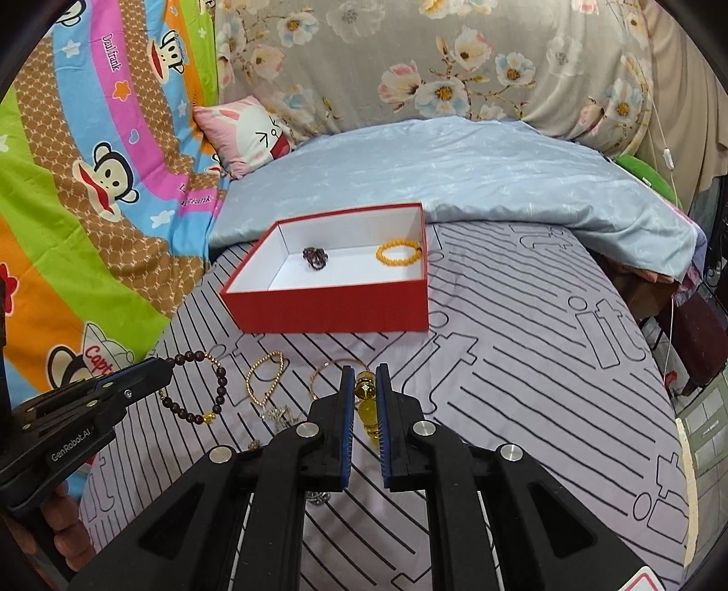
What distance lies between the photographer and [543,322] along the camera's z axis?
0.26 meters

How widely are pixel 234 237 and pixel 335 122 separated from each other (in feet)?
2.73

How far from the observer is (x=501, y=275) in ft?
1.07

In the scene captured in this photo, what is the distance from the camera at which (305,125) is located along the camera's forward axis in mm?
1028

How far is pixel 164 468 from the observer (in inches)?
7.99

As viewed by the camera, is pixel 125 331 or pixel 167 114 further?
pixel 167 114

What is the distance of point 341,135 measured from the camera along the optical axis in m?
1.01

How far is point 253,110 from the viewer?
86.0 centimetres

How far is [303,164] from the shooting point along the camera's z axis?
0.79 m

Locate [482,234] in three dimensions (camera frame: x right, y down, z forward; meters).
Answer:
(0.181, -0.111, 0.402)

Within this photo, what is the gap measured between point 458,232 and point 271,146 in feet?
2.92

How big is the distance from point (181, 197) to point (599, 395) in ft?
2.82

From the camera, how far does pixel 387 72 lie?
2.681ft

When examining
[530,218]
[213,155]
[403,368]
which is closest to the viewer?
[403,368]

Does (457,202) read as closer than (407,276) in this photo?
No

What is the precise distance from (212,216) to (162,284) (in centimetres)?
20.6

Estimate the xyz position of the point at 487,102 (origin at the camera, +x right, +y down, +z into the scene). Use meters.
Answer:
(0.497, -0.828, 0.848)

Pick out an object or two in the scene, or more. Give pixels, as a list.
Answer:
- yellow glassy bracelet [366,401]
